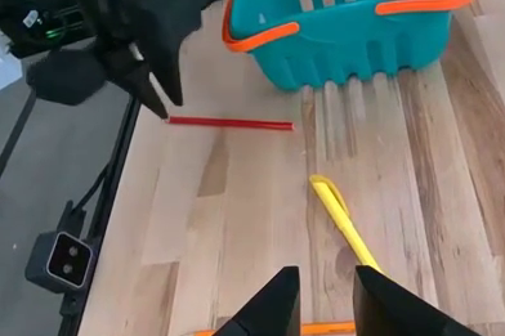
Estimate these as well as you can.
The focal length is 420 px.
In image coordinates, the blue bin @ [365, 36] lies on the following side of the gripper: right.
The answer for where the blue bin @ [365, 36] is vertically in the image relative to the orange pencil @ [322, 327] is up.
Sliding the blue bin @ [365, 36] over to the yellow pen @ [327, 192] would move it in the image in this vertical direction: down.
